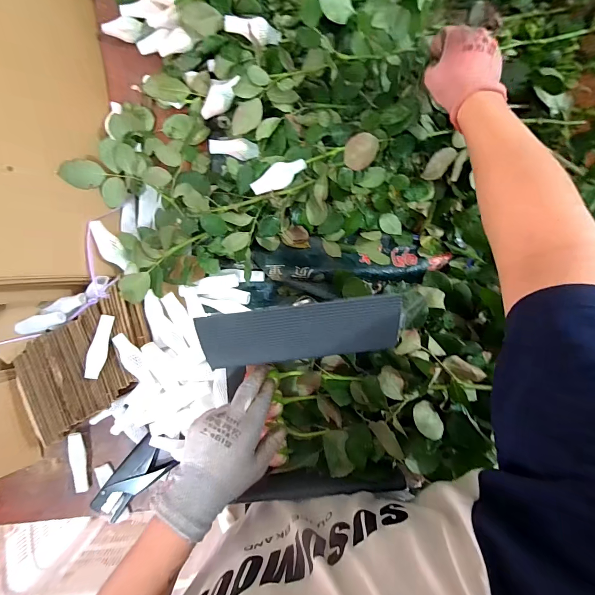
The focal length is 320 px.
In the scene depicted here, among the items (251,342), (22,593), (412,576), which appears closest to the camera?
(412,576)

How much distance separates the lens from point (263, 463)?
34.8 centimetres

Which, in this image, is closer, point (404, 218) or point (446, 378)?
point (446, 378)

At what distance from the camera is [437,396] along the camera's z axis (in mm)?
404

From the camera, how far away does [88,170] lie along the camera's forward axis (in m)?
0.493

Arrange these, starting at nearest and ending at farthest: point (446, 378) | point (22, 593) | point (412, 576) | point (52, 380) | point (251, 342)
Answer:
1. point (412, 576)
2. point (251, 342)
3. point (446, 378)
4. point (52, 380)
5. point (22, 593)

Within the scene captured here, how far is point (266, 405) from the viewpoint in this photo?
366mm

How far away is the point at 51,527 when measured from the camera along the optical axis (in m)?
1.160

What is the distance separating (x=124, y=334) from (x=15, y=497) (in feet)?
1.119

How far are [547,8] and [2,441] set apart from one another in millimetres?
1144

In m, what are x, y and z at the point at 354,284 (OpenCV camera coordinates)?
(0.082, -0.019, 0.459)

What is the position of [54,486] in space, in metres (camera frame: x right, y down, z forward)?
(-0.401, 0.311, 0.523)

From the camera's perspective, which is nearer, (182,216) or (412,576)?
(412,576)

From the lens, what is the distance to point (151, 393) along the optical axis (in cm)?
48.1

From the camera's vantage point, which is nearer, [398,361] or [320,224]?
[398,361]

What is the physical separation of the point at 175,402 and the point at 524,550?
447 mm

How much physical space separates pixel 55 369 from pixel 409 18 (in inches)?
29.92

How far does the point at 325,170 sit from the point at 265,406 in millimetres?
350

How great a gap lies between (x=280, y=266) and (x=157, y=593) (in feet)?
1.276

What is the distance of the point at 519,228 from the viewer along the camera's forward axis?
282mm

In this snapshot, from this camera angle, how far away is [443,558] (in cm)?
20.0

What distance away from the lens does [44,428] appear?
45.5 cm

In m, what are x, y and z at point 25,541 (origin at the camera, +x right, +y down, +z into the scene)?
(-0.918, 0.823, 1.071)
